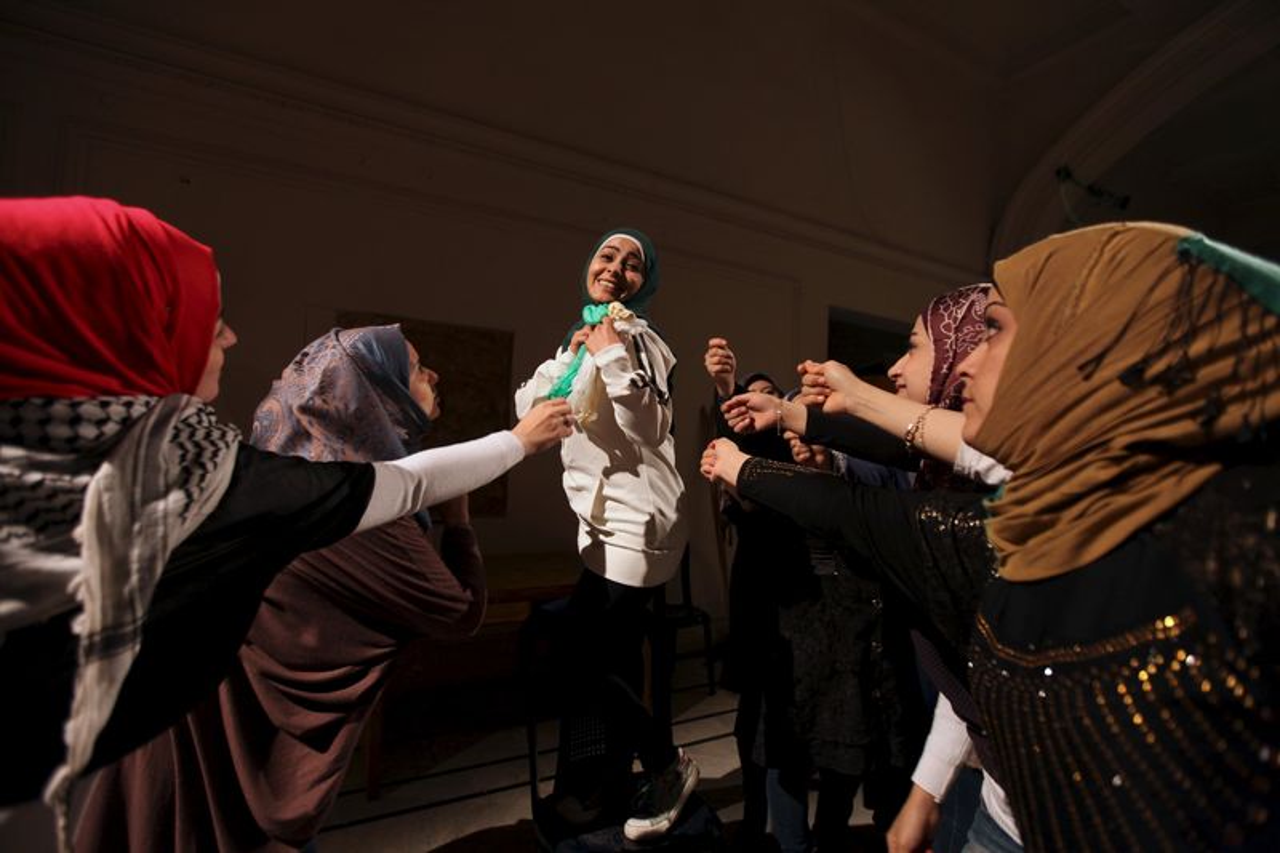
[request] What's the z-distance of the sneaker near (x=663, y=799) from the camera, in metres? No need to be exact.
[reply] 1.77 metres
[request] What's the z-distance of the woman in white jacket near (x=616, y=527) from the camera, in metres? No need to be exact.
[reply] 1.68 metres
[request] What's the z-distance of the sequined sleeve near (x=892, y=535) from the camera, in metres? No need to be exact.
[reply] 1.05 metres
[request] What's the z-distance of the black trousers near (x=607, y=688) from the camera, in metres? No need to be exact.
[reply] 1.74 metres
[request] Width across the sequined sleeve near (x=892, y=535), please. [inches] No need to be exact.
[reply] 5 inches
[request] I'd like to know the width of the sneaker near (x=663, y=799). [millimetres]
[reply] 107 millimetres
